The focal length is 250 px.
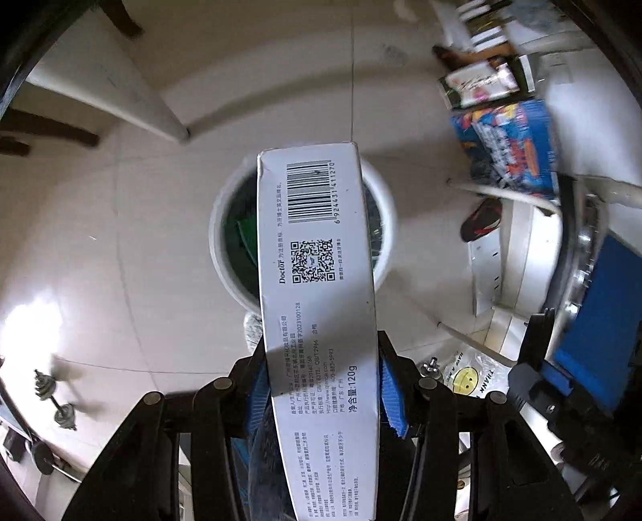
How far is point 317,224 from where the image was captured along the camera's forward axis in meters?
0.100

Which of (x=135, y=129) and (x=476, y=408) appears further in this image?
(x=135, y=129)

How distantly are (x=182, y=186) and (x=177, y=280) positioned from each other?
0.228m

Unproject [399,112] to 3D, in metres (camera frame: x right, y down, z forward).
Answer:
(0.208, -0.434, 0.546)

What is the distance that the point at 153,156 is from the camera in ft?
1.428

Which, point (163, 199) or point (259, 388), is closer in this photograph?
point (259, 388)

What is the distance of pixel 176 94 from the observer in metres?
0.401

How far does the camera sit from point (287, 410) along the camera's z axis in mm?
93

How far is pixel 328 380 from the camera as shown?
0.310 feet

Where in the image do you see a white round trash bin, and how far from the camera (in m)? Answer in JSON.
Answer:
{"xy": [381, 188], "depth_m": 0.315}

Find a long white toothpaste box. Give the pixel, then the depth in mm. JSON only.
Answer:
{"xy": [317, 280], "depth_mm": 98}

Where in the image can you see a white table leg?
(120,92)

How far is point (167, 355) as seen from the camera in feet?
1.897

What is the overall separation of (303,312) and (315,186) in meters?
0.053

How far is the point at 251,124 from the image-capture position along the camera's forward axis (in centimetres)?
47.8

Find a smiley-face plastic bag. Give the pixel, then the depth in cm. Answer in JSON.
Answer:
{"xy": [468, 377], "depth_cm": 75.6}

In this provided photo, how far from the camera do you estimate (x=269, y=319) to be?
0.098m

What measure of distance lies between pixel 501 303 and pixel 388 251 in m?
0.833

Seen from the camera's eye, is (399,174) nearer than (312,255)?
No

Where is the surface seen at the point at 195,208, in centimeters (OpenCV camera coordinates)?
(-29.4, -14.6, 50.1)

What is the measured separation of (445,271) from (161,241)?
32.08 inches
